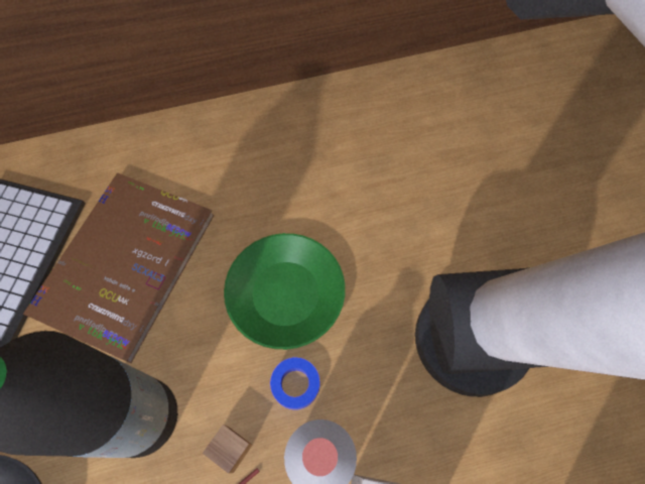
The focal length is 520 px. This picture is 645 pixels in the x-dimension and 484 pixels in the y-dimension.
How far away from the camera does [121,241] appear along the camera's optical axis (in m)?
0.661

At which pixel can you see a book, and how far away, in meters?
[121, 266], 0.648 meters

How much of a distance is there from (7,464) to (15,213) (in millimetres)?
306

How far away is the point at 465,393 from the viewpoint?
58.4cm

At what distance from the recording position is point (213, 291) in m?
0.650

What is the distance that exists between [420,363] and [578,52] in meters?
0.543

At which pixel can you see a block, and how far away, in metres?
[227,449], 0.547 metres

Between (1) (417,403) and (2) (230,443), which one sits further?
(1) (417,403)

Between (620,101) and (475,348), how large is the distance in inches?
19.71

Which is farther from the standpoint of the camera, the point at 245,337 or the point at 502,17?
the point at 502,17

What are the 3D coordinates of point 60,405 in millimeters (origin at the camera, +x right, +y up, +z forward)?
(-179, -112, 356)

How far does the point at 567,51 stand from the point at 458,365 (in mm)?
562

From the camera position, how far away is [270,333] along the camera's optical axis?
2.027 ft

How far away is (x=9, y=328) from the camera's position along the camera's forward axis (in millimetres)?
620

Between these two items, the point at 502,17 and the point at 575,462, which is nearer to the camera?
the point at 575,462

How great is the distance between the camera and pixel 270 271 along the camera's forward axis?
2.152 feet

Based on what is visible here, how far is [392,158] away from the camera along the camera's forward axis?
2.375ft

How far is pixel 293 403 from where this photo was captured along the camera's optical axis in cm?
57.9

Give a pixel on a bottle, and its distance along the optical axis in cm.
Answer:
[320,454], 43.9 cm

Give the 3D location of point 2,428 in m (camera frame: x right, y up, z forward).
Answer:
(-0.209, -0.121, 0.340)
